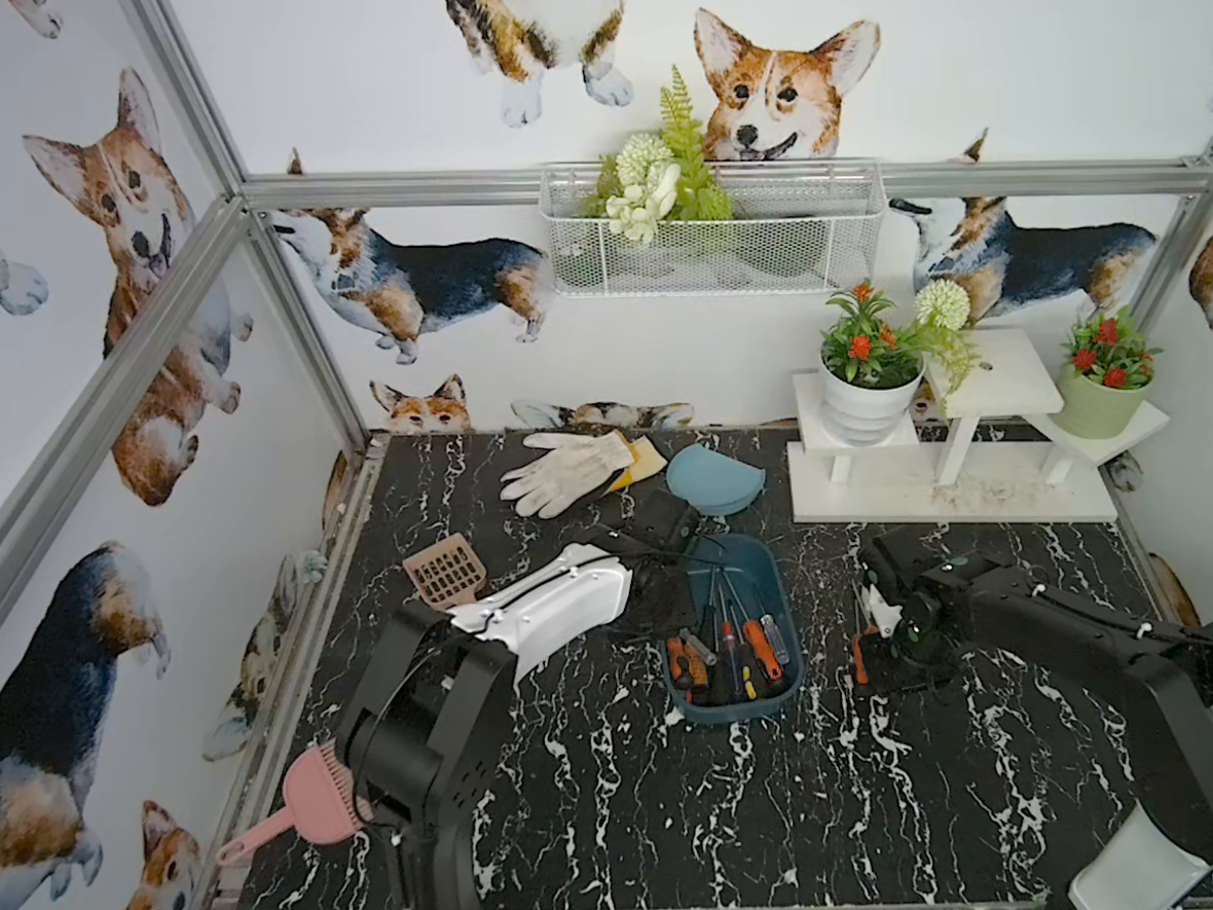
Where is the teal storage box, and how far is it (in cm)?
(761, 577), 101.7 cm
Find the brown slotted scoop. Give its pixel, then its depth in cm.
(448, 573), 107.2 cm
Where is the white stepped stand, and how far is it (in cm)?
(988, 445), 123.5 cm
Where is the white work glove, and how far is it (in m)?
(571, 465), 1.174 m
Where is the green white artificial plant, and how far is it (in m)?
(650, 182), 0.803 m
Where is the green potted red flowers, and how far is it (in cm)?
(1106, 381), 94.1 cm
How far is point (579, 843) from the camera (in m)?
0.839
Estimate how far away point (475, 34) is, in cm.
83.4
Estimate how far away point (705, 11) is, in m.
0.828
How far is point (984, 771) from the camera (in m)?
0.888
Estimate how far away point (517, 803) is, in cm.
87.0
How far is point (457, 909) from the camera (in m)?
0.628
